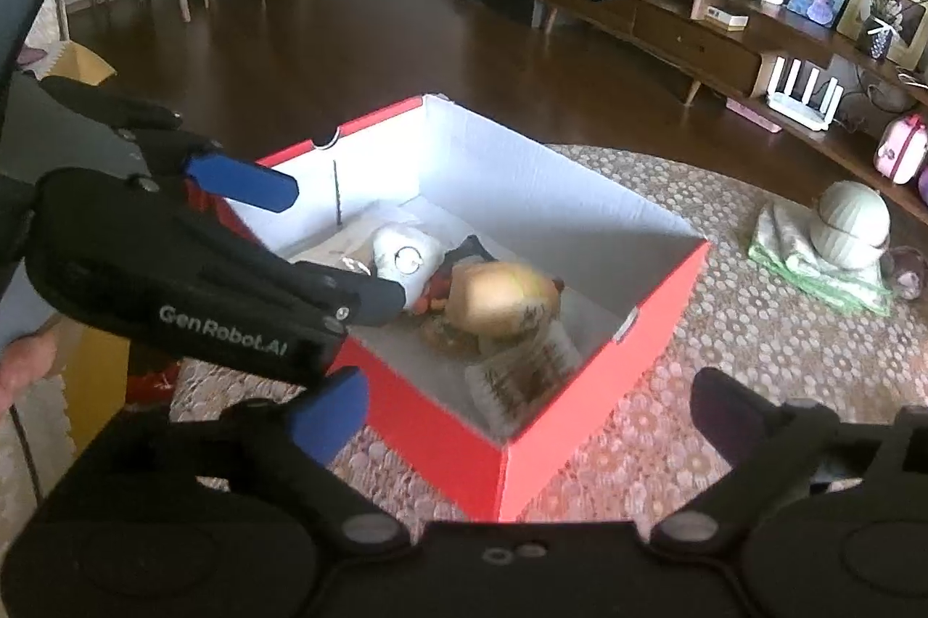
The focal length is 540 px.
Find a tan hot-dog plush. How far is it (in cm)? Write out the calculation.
Position in the image: (504, 299)
Edge pixels: (448, 297), (558, 304)
Apparent size = sqrt((558 - 448)**2 + (304 - 297)**2) = 110 px
True size ~ 7.2 cm
Distance = focal length * true size / apparent size = 540 * 7.2 / 110 = 35.3 cm
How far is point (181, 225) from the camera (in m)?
0.12
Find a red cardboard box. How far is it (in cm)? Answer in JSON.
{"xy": [435, 441], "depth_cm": 25.6}
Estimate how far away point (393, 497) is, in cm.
29.5
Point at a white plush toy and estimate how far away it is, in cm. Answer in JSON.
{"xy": [403, 252], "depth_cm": 36.4}
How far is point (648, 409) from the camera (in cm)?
36.8
